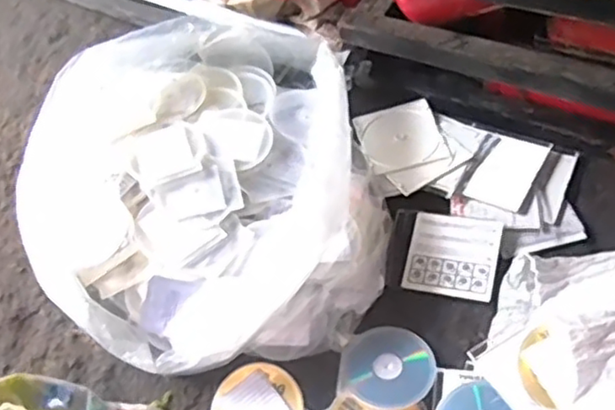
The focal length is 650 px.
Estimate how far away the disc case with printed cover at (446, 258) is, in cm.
92.7
